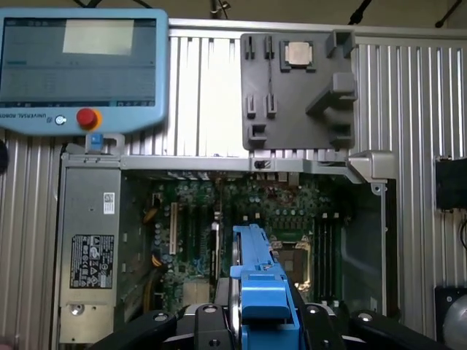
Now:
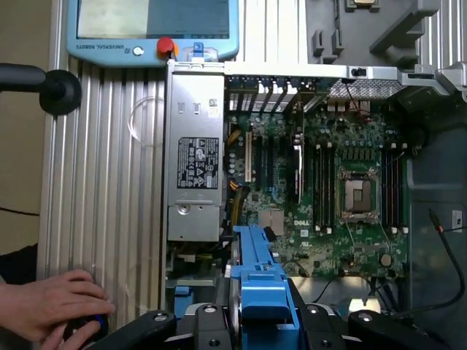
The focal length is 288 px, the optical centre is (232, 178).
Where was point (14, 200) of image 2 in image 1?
out of view
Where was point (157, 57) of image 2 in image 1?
[79, 127]
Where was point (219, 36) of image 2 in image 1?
[145, 103]
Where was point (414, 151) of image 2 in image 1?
[346, 221]
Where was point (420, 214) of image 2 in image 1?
[349, 290]
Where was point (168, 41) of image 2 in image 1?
[88, 113]
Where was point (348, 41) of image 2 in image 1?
[282, 103]
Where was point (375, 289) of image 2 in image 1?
out of view
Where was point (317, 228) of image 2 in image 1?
hidden
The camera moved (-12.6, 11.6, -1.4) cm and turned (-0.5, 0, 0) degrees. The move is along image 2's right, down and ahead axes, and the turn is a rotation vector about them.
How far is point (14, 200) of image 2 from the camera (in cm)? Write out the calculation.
Same point in image 1: out of view, so can't triangulate
Depth ≈ 132.8 cm
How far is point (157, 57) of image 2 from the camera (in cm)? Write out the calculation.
Same point in image 1: (79, 127)
Lens distortion: small
Without the rotation = (79, 127) rotated by (0.5, 0, 0) degrees = (79, 124)
Disparity in x = 79 - 157 = -78 px
Pixels from centre = 79 - 232 = -153 px
Depth = (focal length · move right - pixels from centre · move ahead) / disparity = (288 · (-12.6) - (-153) · (-1.4)) / (-78) = (-3628.8 - 214.2) / (-78) = -3843 / (-78) = 49.3 cm
